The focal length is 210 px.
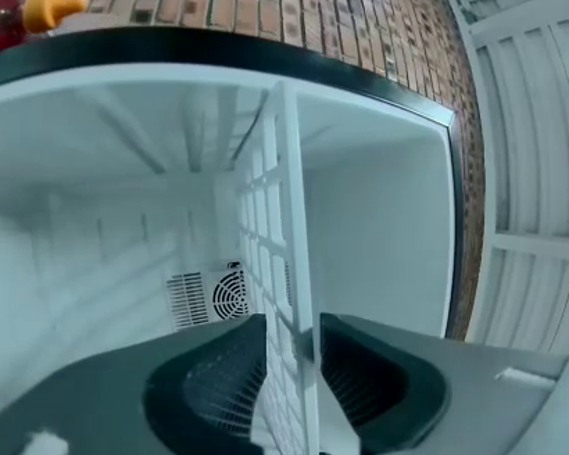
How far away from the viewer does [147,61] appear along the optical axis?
0.06 meters

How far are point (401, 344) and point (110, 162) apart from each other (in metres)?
0.23

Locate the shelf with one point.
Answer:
[276,262]

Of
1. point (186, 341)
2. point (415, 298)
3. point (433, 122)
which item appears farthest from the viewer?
point (415, 298)

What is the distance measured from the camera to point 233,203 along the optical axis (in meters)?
0.26

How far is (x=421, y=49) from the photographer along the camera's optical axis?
1.983 ft

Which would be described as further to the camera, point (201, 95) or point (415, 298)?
point (415, 298)

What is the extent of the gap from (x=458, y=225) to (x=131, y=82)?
0.27 meters

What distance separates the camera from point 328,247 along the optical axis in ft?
0.96

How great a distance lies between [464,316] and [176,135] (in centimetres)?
162.7

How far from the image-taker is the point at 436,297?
0.561 ft

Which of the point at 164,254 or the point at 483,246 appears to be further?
the point at 483,246

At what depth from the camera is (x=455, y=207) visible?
6.23 inches

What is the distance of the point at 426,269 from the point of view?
0.583ft

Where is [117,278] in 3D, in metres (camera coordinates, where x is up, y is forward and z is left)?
(-0.062, 0.212, 0.198)

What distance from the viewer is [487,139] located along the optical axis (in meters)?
0.95

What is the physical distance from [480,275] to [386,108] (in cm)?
159.8

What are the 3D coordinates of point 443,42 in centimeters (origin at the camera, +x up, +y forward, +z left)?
(97.5, 68.1, -82.8)
